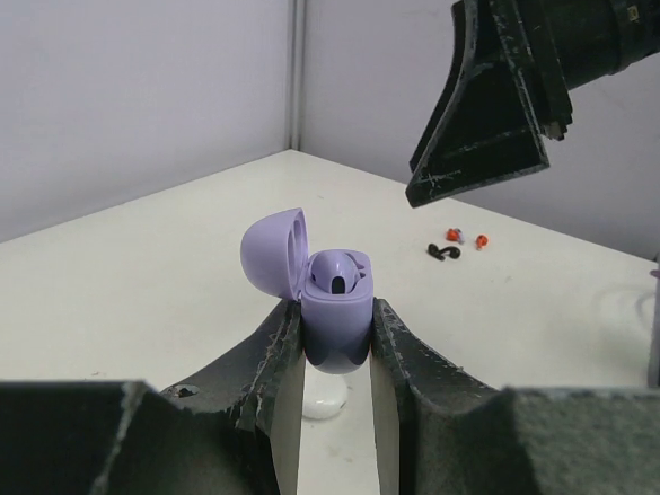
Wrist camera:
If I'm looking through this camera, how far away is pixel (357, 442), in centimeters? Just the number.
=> 34
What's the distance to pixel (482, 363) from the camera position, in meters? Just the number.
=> 0.43
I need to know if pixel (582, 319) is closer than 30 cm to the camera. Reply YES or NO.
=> NO
